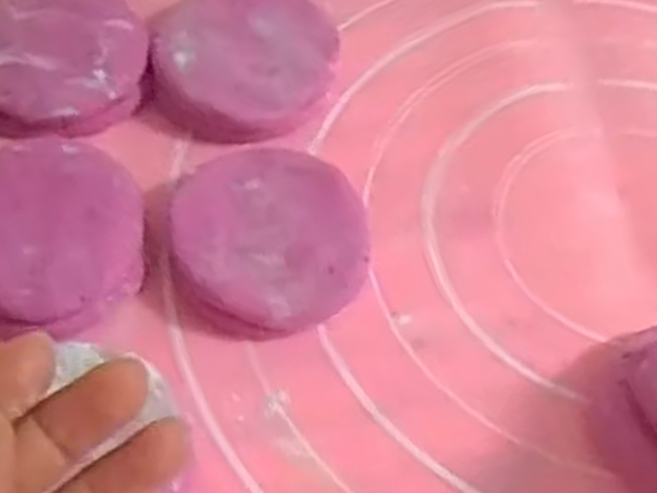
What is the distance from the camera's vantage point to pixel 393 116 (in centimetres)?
44.1

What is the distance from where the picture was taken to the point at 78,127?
1.359 feet

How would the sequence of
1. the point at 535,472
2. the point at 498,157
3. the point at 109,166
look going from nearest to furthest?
the point at 535,472 → the point at 109,166 → the point at 498,157

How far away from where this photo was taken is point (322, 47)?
1.438ft

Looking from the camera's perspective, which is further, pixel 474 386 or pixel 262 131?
pixel 262 131

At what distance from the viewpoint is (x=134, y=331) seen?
369mm

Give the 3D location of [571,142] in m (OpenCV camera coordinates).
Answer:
(0.095, -0.040, 0.438)

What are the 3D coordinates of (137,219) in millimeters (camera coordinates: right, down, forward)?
(-68, -10, 383)

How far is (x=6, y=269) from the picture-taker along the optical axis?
364mm

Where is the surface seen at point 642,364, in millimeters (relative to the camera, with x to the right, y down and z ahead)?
(101, 38, 359)

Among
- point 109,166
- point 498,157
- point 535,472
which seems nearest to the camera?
point 535,472

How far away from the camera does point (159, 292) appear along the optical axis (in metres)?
0.384

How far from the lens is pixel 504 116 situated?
1.454ft

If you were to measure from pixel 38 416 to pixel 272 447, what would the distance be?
0.128 meters

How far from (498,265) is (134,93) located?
0.509 ft

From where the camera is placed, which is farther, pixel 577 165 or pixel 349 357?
pixel 577 165

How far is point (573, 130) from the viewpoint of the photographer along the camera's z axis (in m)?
0.441

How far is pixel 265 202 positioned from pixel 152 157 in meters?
0.062

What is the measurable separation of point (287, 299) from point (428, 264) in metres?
0.062

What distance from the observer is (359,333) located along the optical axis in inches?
15.02

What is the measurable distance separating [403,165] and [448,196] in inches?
0.88

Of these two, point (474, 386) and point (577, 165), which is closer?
point (474, 386)

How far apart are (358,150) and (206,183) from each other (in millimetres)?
69
